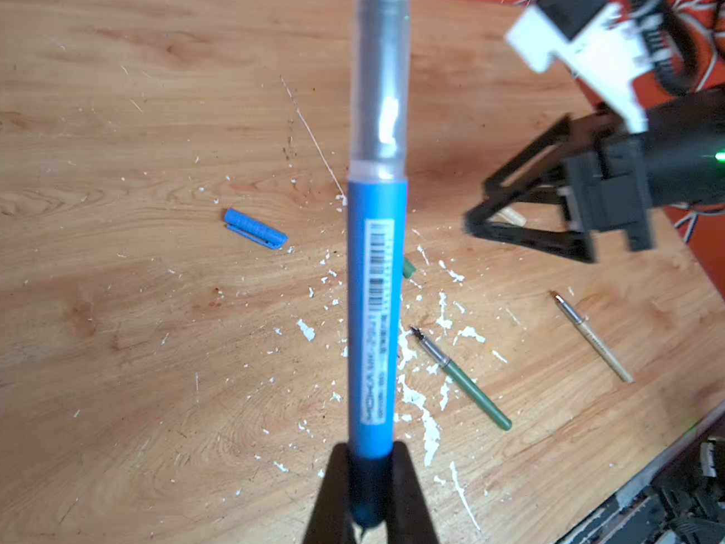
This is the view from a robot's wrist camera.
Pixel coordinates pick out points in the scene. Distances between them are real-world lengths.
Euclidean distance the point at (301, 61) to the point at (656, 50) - 38.5 centimetres.
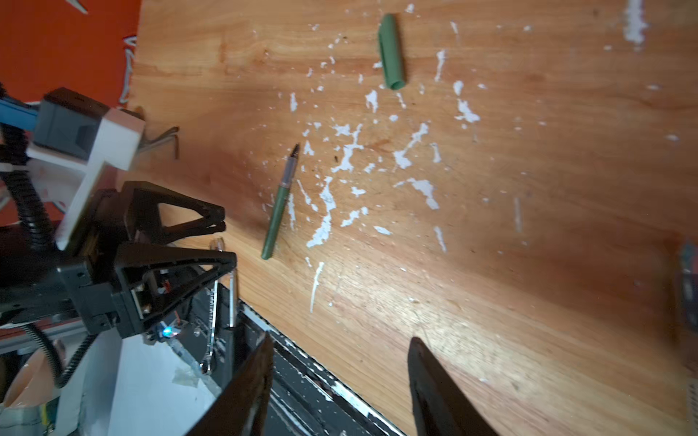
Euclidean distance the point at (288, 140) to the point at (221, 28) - 21.5 centimetres.
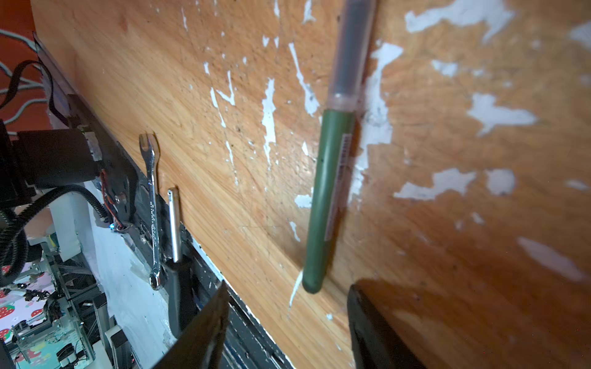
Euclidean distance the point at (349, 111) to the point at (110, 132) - 28.4 centimetres.
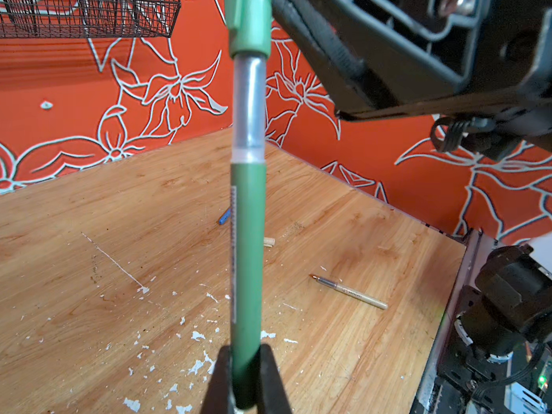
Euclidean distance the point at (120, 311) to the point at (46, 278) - 12.9 centimetres.
